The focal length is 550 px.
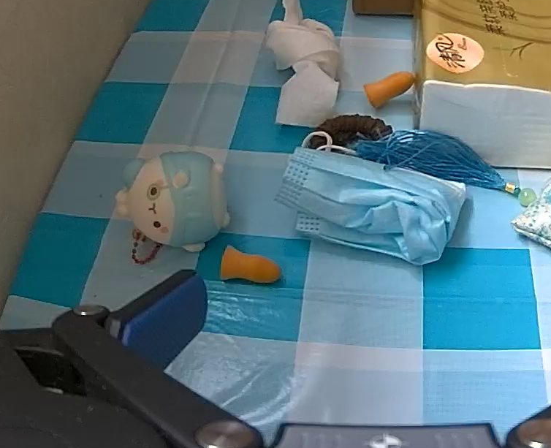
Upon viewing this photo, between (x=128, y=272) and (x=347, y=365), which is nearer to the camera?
(x=347, y=365)

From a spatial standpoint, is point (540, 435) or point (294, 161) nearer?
point (540, 435)

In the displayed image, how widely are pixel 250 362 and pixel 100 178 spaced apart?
14.6 cm

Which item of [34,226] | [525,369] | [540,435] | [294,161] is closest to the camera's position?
[540,435]

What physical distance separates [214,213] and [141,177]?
3.9cm

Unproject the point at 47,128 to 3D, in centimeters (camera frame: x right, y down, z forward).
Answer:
(-14.1, -5.2, 30.7)

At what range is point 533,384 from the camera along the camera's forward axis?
215 mm

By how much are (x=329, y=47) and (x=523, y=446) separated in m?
0.295

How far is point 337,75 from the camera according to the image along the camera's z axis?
32.4 cm

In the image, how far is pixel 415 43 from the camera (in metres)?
0.333

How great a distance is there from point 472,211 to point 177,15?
0.896ft

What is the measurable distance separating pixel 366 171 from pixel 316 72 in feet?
0.278

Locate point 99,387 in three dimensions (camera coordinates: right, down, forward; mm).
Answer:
(-29, 27, 82)

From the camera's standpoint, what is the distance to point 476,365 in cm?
22.5

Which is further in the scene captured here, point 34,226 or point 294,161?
point 34,226

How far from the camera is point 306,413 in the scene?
22.4 centimetres

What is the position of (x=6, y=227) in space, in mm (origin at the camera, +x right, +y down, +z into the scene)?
(-150, 7, 275)

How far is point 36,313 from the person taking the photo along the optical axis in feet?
0.868

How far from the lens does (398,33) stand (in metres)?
0.364

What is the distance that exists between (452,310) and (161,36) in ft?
0.944

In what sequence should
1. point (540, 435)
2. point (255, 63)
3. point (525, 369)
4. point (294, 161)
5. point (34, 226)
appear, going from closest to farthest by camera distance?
1. point (540, 435)
2. point (525, 369)
3. point (294, 161)
4. point (34, 226)
5. point (255, 63)

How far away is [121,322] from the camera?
0.347 feet

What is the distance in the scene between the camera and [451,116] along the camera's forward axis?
261mm
